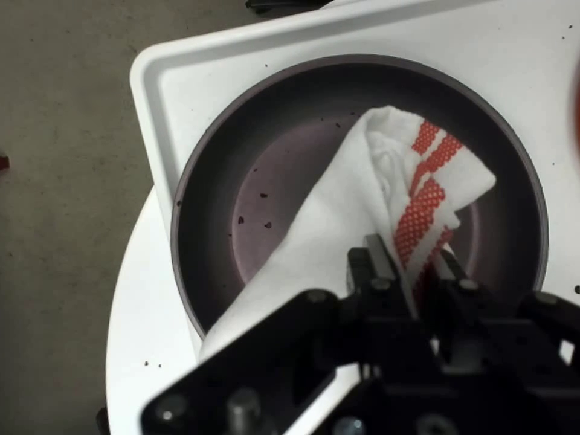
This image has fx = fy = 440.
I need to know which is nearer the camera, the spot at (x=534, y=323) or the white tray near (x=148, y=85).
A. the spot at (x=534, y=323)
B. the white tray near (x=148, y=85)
A. the spot at (x=534, y=323)
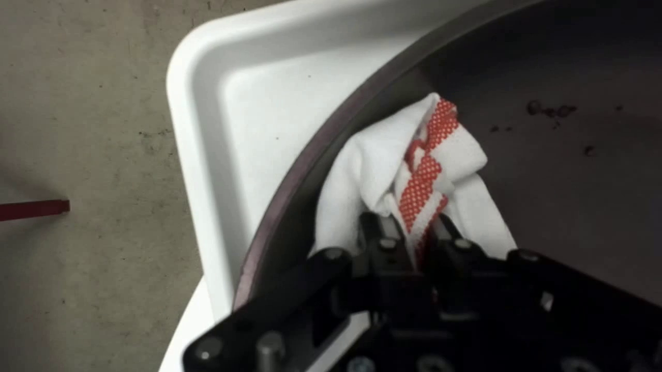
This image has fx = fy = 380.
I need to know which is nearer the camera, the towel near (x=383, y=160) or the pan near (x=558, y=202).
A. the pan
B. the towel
B. the towel
